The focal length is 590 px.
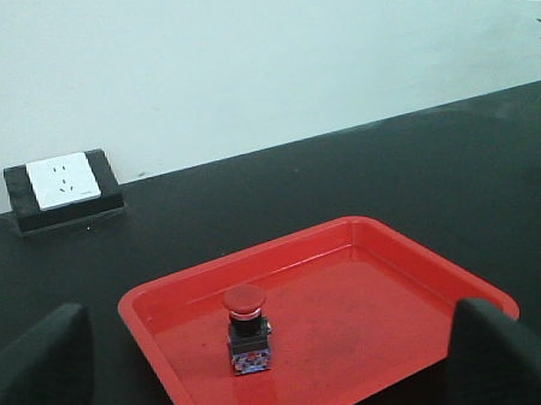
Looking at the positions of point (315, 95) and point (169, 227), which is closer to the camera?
point (169, 227)

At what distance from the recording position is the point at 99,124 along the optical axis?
3.086 ft

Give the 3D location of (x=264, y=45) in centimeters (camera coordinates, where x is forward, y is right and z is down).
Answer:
(103.1, -0.9, -27.2)

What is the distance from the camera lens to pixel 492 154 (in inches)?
39.85

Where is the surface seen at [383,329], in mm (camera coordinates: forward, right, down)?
(596, 113, 127)

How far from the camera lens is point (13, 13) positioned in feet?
2.709

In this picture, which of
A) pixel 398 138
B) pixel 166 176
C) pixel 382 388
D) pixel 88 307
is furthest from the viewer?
pixel 398 138

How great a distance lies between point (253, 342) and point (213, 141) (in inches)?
22.55

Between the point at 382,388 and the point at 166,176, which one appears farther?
the point at 166,176

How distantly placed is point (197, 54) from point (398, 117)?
464 mm

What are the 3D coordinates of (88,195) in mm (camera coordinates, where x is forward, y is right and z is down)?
(880, -266, -10)

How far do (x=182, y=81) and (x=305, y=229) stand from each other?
0.351 meters

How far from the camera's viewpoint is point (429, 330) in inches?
23.22

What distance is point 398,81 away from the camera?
1.213 meters

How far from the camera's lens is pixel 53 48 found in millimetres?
867

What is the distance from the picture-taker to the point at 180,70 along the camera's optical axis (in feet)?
3.192

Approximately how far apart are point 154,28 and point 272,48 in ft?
0.712

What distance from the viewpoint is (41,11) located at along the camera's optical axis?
84.1cm

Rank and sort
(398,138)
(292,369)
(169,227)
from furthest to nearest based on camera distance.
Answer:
1. (398,138)
2. (169,227)
3. (292,369)

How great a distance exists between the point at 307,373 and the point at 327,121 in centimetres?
69.1

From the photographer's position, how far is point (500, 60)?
134.0 cm

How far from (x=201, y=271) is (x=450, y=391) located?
1.850ft

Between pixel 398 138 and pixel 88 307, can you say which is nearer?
pixel 88 307
